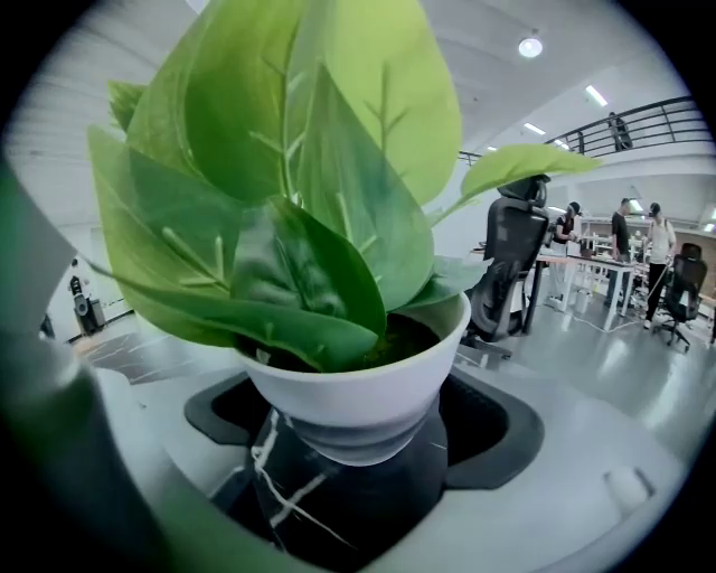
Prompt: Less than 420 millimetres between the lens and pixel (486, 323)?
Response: Nope.

